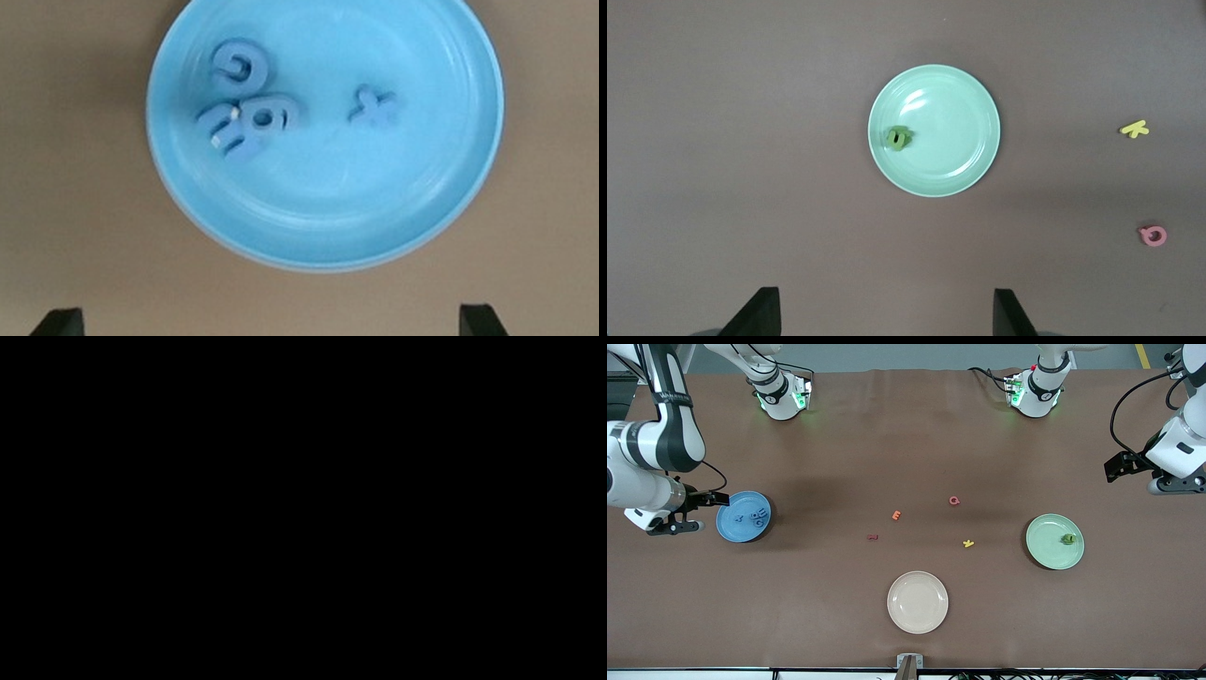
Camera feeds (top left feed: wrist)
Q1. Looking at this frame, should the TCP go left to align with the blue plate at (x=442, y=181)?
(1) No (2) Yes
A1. 1

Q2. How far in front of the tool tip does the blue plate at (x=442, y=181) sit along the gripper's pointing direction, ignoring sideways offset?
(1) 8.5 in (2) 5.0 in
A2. 1

